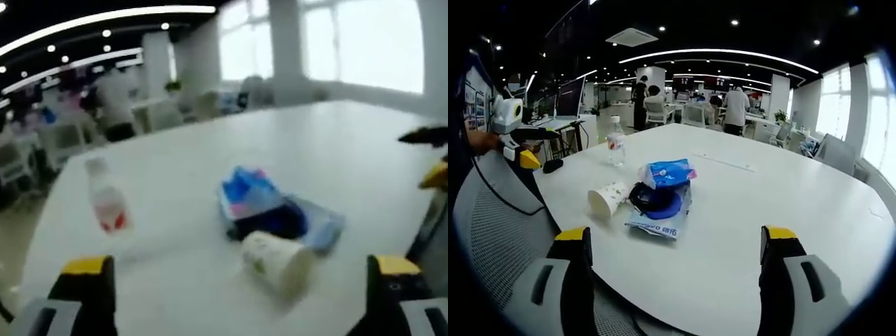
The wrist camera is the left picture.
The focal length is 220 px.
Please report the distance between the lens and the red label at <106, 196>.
about 28.0 cm
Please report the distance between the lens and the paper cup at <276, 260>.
about 22.6 cm
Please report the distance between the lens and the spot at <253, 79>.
about 291.2 cm
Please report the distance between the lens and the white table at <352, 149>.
about 67.9 cm
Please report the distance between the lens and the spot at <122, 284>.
about 26.9 cm
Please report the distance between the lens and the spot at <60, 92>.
about 237.1 cm
